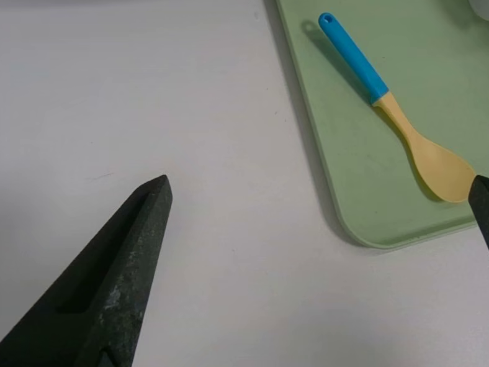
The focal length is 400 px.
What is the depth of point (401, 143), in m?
0.322
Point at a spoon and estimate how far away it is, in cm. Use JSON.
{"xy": [446, 172], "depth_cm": 31.9}
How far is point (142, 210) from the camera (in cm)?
10.2
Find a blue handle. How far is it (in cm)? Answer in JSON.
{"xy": [333, 29], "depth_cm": 30.6}
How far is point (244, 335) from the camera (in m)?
0.265
